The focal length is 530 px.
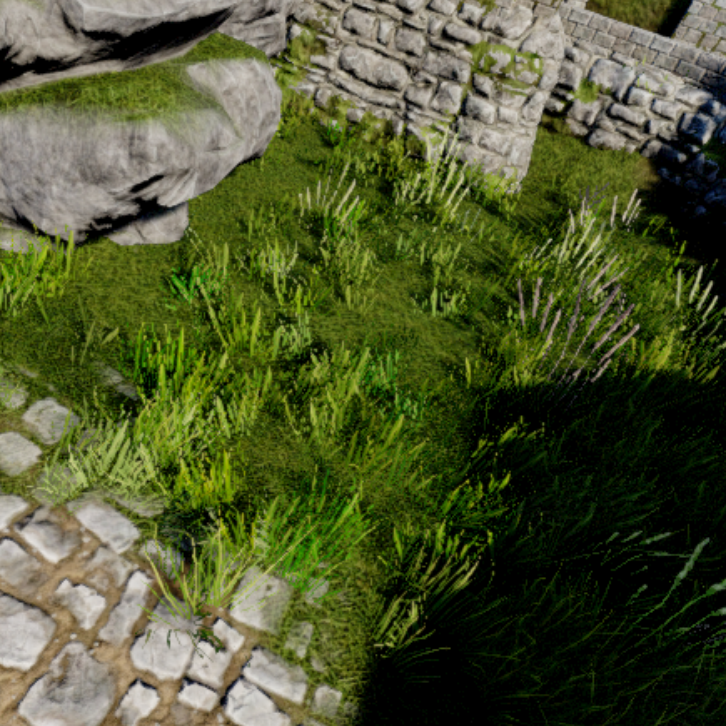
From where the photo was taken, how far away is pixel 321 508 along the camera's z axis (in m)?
3.48

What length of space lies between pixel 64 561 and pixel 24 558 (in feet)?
0.69

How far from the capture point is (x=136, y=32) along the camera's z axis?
172 inches

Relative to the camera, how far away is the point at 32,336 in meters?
3.99

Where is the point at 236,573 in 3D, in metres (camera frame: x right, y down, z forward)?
(-0.79, 1.30, 3.18)

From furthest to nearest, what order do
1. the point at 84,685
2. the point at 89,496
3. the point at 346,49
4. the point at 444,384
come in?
the point at 346,49
the point at 444,384
the point at 89,496
the point at 84,685

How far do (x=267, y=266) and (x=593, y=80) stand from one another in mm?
7385

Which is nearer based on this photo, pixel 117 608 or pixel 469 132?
pixel 117 608

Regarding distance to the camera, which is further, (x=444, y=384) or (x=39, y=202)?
(x=444, y=384)

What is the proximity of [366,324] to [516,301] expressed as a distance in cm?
233

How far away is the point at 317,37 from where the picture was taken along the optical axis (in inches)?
361

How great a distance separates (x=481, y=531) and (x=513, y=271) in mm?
3769

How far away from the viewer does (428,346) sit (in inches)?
228

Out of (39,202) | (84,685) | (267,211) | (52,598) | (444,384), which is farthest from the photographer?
(267,211)

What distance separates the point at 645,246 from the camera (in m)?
9.21

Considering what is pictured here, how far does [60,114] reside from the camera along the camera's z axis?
4158 millimetres

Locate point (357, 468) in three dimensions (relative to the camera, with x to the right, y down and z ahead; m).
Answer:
(-0.05, 0.82, 4.11)

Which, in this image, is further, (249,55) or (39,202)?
(249,55)

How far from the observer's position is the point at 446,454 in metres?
4.65

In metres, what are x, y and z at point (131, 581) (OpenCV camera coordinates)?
(-1.33, 1.25, 2.88)

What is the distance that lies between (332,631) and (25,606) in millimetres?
1721

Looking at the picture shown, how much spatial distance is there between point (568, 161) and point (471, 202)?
7.41 feet

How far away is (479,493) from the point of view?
4104 millimetres
